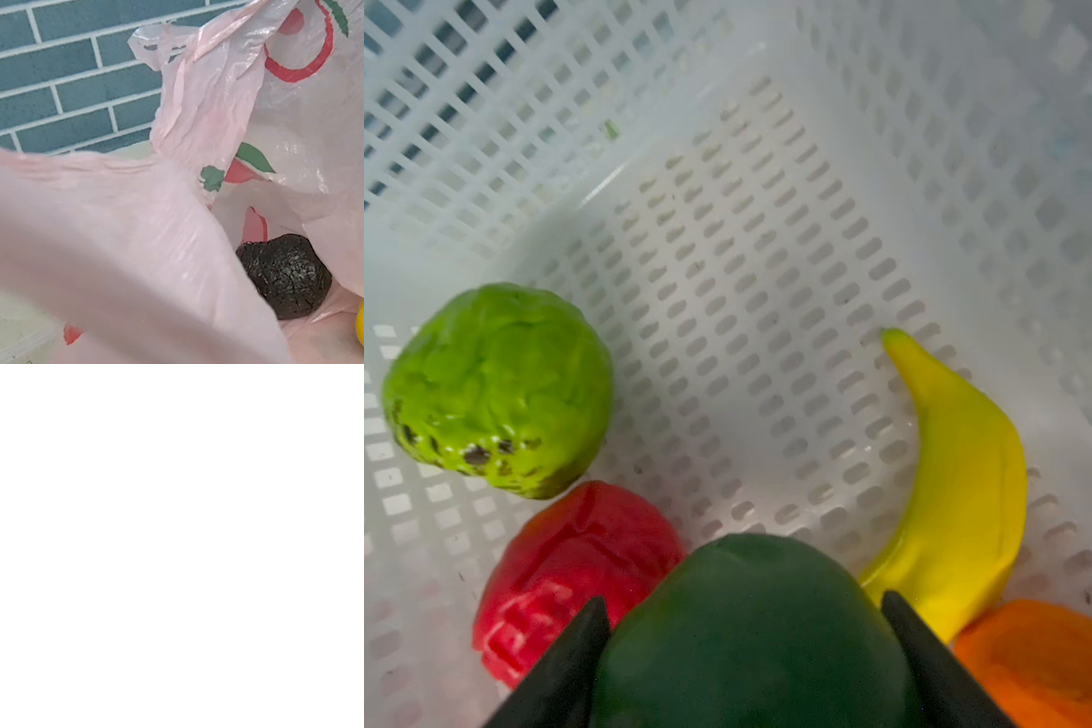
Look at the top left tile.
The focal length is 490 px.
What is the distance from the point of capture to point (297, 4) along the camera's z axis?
243 millimetres

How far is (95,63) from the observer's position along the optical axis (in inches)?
26.69

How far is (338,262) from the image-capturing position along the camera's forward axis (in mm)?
287

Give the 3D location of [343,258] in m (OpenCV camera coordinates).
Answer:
(0.099, 0.045, 0.285)

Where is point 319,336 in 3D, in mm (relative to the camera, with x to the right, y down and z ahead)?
(102, 108, 342)

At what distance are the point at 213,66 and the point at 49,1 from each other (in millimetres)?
460

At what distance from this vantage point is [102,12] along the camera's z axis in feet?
2.16

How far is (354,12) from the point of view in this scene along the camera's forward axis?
0.795ft

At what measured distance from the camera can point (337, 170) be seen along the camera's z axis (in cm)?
27.8

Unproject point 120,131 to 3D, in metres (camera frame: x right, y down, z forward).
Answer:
(-0.082, -0.060, 0.722)

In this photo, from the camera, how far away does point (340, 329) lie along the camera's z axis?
0.34 metres

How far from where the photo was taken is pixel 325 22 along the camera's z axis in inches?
9.74

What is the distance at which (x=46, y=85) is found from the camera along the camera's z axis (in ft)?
2.19
